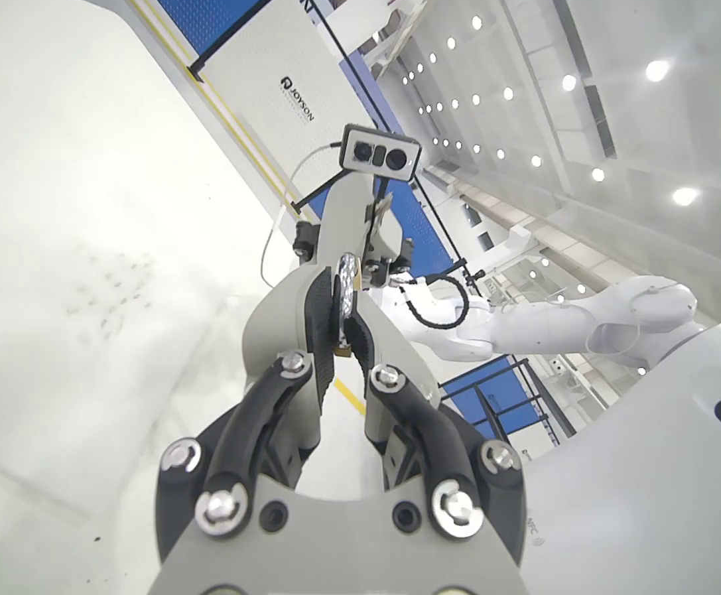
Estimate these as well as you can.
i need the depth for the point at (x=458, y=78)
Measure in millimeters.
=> The depth is 6245 mm.
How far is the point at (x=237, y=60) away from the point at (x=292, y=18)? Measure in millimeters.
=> Close to 542 mm.
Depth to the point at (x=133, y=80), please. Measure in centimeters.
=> Maybe 42.2 cm.
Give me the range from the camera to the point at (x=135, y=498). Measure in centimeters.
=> The depth is 19.5 cm.
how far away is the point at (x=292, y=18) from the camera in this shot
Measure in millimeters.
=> I'd estimate 2316 mm.
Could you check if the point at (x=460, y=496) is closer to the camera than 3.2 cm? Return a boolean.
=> False
